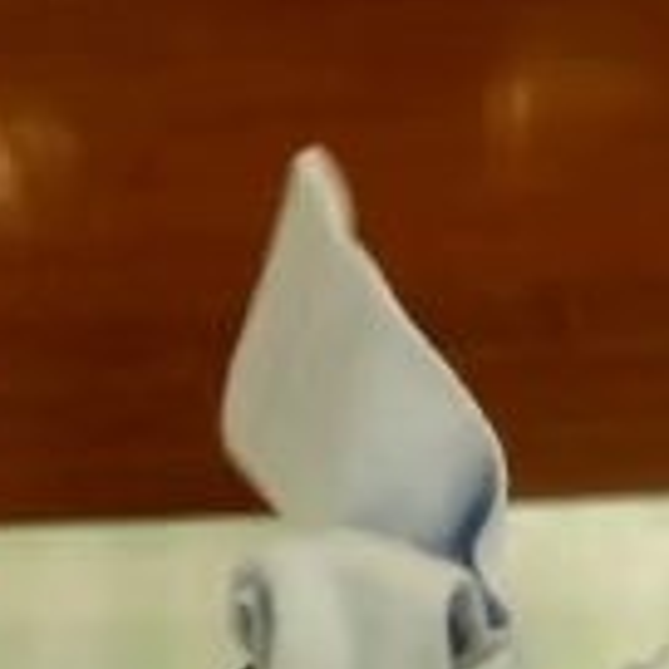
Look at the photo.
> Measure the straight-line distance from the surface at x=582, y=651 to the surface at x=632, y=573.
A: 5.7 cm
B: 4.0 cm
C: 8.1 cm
A
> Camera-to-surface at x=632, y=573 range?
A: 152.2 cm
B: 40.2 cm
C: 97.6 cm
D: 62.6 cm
D
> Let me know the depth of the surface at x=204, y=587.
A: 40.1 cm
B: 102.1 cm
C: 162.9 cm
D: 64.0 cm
D
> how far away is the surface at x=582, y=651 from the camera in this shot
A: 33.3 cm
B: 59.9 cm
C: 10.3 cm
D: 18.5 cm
B
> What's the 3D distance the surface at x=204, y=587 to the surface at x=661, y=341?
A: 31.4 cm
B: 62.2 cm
A
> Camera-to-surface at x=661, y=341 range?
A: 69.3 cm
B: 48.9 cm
A
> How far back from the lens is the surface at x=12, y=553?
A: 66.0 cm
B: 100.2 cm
A
